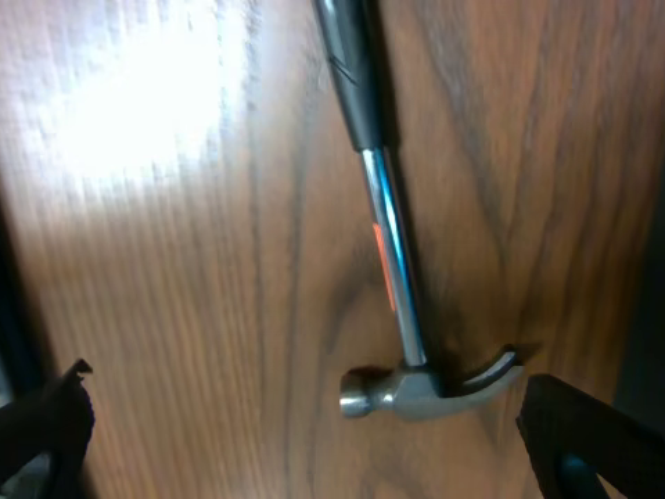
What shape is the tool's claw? The claw is curved and tapers towards its tip.
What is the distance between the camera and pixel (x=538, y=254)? 15.7 cm.
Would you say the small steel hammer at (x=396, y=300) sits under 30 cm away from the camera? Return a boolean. True
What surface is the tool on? A brown wood-grain surface
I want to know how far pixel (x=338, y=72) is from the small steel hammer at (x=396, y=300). 7.8 cm.
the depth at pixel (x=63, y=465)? 8.3 cm.
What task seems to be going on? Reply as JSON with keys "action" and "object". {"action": "reaching to pick up", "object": "hammer"}
